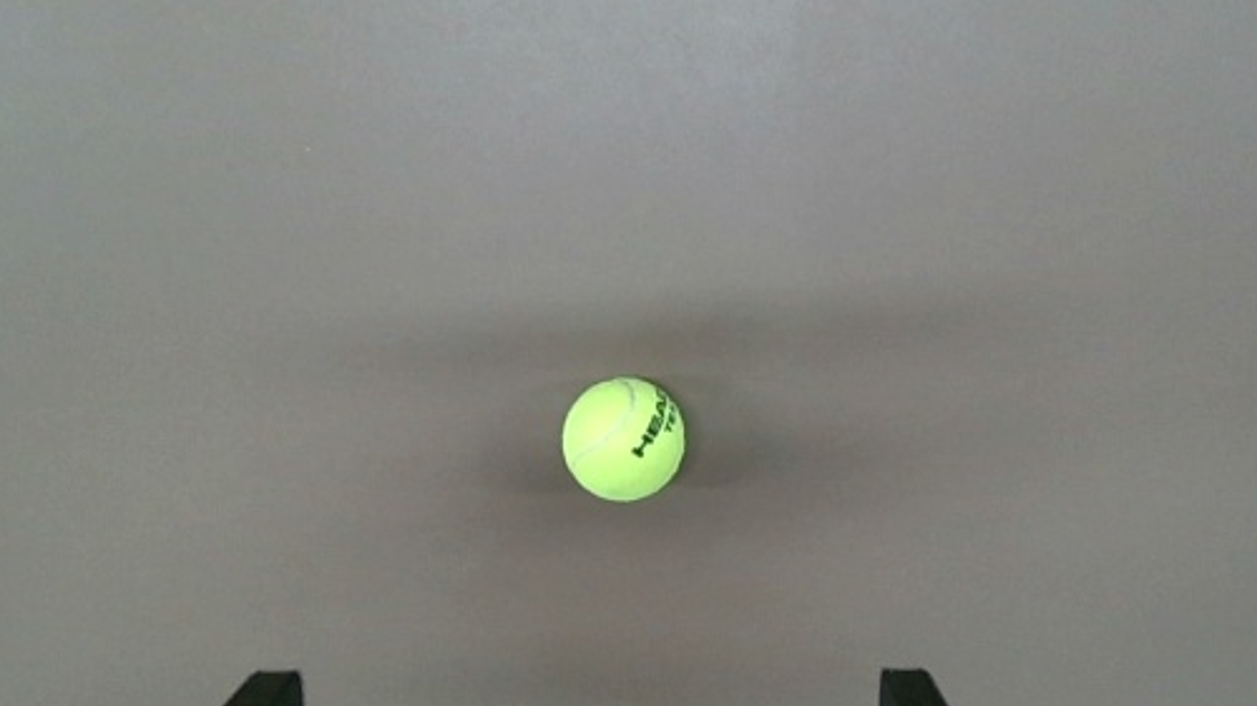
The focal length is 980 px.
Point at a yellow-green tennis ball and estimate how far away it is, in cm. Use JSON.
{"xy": [624, 438], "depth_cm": 47.7}
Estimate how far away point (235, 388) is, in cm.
56.6
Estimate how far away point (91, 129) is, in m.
0.539
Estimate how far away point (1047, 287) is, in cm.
53.9
